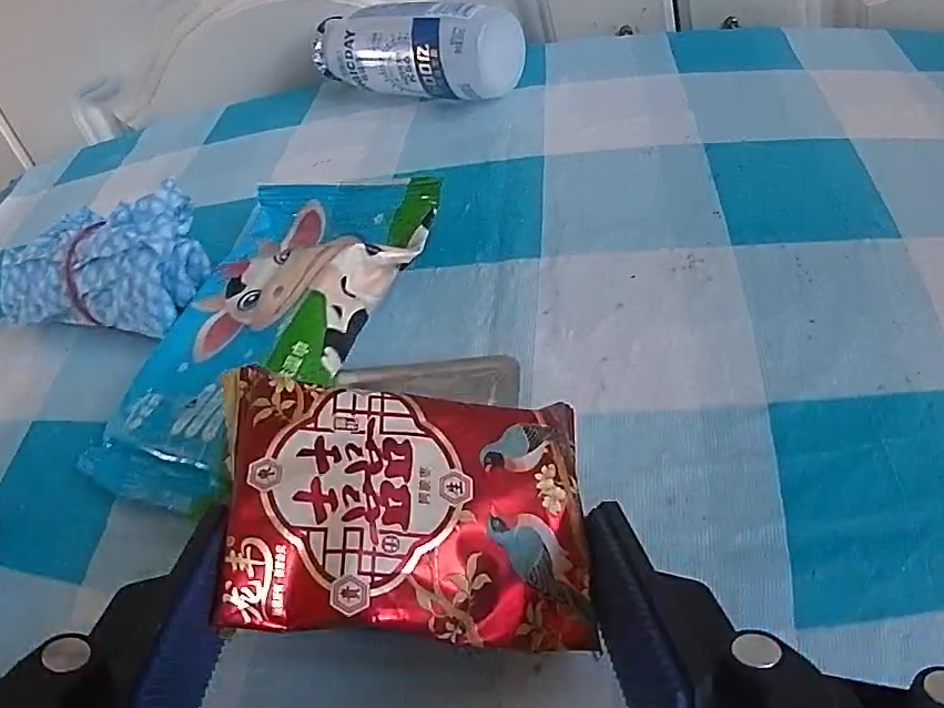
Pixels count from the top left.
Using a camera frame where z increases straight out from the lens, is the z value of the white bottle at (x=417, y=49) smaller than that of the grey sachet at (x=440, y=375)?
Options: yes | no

no

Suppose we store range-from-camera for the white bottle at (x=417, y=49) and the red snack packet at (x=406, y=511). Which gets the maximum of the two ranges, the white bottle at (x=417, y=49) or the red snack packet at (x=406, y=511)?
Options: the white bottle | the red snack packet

the white bottle

